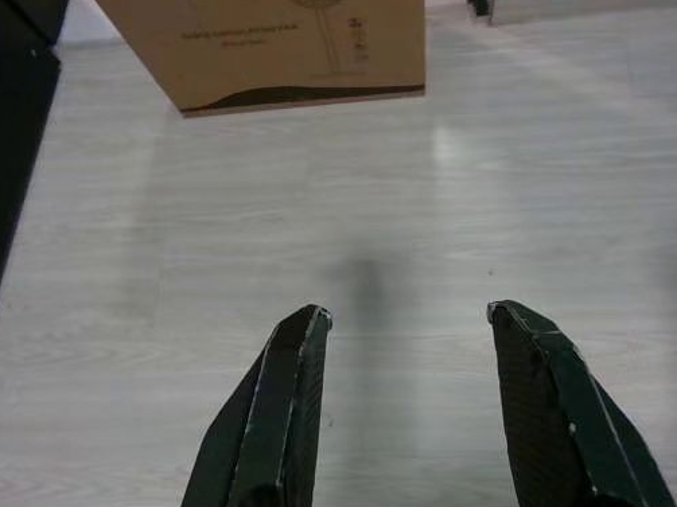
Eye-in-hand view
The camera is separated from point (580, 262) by 0.777 m.
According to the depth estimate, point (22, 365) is 0.855 m from the camera.
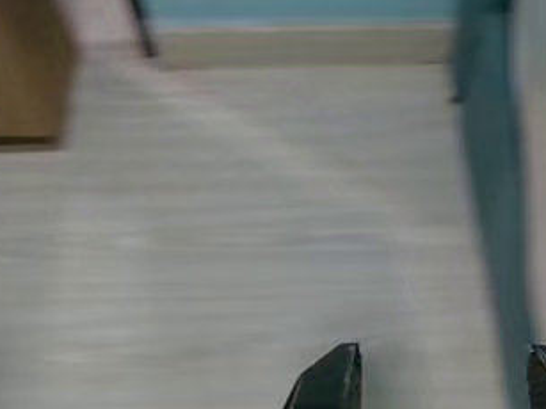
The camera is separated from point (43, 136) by 0.970 m.
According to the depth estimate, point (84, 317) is 0.879 m from the camera.
